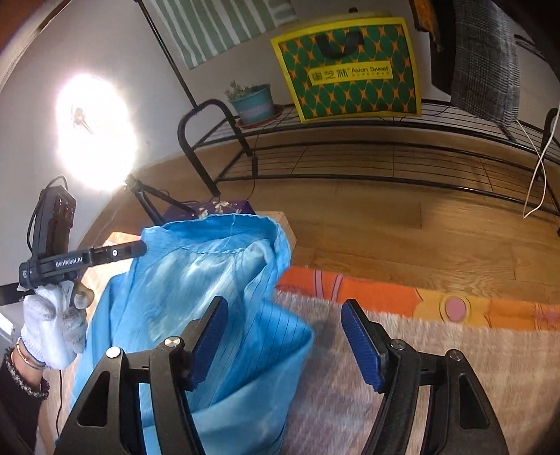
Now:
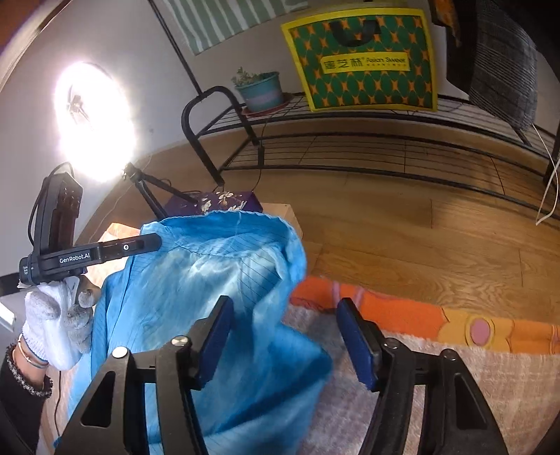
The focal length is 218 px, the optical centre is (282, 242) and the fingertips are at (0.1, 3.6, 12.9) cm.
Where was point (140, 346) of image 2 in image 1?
[144, 338]
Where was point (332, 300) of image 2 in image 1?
[315, 285]
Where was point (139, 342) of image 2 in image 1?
[143, 334]
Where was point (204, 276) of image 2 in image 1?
[203, 271]
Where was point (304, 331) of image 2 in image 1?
[290, 309]
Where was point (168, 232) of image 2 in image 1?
[170, 236]
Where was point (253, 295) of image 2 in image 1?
[245, 281]
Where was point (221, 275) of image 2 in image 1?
[218, 268]
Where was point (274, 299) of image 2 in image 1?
[262, 282]
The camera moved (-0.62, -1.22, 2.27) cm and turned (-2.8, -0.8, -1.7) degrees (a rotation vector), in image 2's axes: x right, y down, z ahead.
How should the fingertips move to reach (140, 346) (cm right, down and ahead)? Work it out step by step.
Match in image 1: (144, 338)
Lens distortion: too large to triangulate
Depth ≈ 13.3 cm
Right of the camera ≈ -11.5 cm
Down from the camera ≈ 8.4 cm
Offset = (right, down, depth) - fingertips = (-11.5, 8.4, 13.3) - (0.1, 3.6, 12.9) = (-11.6, 4.8, 0.4) cm
Between the fingers? no
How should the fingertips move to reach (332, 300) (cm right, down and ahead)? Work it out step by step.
Match in image 1: (315, 285)
Lens distortion: small
Corrected for the turn = (315, 285) rotated by (2.8, 0.8, 1.7) degrees = (317, 275)
Parallax in y = 275 - 300 = -25 px
Pixels from centre = 275 - 242 = 33 px
Depth = (focal length × move down - pixels from centre × move ahead) / parallax = (218 × (-1.22) - 33 × 2.27) / (-25) = (-265.96 - 74.91) / (-25) = -340.87 / (-25) = 13.6 cm
Right of the camera ≈ 3.3 cm
Down from the camera ≈ 3.8 cm
Offset = (right, down, depth) - fingertips = (3.3, 3.8, 13.6) - (0.1, 3.6, 12.9) = (3.2, 0.2, 0.7) cm
Between the fingers? maybe
